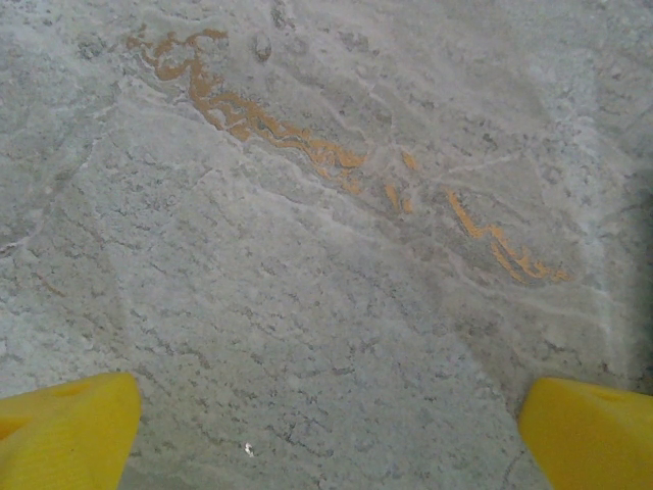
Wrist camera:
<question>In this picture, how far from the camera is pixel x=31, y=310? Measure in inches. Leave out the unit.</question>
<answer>4.2</answer>
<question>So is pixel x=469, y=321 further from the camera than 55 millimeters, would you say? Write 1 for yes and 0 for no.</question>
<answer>1</answer>
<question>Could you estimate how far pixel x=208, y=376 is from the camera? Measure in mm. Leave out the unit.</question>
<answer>99</answer>
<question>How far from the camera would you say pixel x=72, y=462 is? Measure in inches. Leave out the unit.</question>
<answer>2.8</answer>
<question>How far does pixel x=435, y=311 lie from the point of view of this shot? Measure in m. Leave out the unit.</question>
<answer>0.094</answer>
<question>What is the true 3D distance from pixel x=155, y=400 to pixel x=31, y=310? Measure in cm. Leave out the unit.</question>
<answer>4.2</answer>
